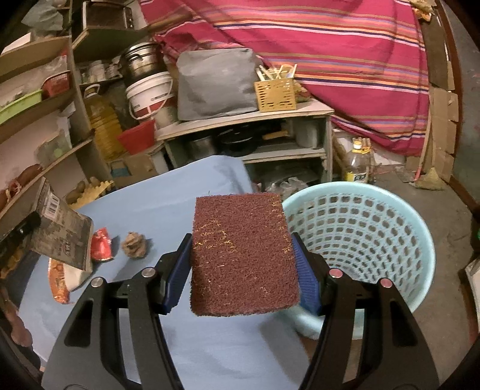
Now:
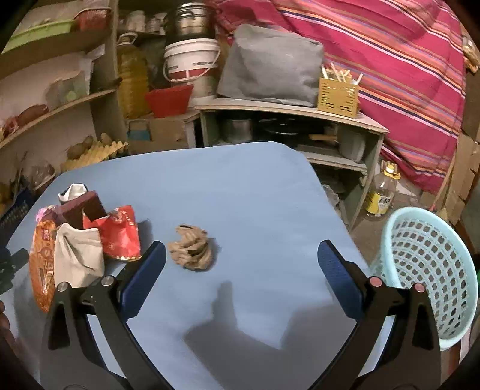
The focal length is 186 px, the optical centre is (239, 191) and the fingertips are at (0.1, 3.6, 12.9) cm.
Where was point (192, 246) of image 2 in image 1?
[130, 243]
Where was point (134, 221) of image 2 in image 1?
[107, 236]
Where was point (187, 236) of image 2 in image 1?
[128, 238]
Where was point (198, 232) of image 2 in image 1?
[135, 235]
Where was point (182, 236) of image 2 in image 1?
[126, 238]
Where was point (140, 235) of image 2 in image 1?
[113, 244]
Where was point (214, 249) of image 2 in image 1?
[149, 245]
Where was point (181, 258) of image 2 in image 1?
[126, 251]
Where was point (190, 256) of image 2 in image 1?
[129, 249]
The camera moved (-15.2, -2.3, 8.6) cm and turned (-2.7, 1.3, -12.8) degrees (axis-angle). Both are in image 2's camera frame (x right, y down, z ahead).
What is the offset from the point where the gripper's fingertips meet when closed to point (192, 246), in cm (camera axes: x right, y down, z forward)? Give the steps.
In image 1: (130, 243)
Lens distortion: too large to triangulate
Depth ~ 17.2 cm
Right of the camera ~ -4.6 cm
Down from the camera ~ 5.4 cm
Offset = (right, down, depth) - fingertips = (-4.6, 5.4, 17.2) - (0.1, 3.6, 12.9) = (-4.7, 1.8, 4.3) cm
Between the fingers? no
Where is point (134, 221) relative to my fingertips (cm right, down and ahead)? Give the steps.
In image 1: (107, 236)
Lens distortion: too large to triangulate
Depth ~ 20.2 cm
Right of the camera ~ -13.1 cm
Down from the camera ~ 3.7 cm
Offset = (right, down, depth) - fingertips = (-13.1, 3.7, 20.2) - (0.1, 3.6, 12.9) = (-13.2, 0.1, 7.3) cm
Between the fingers? no
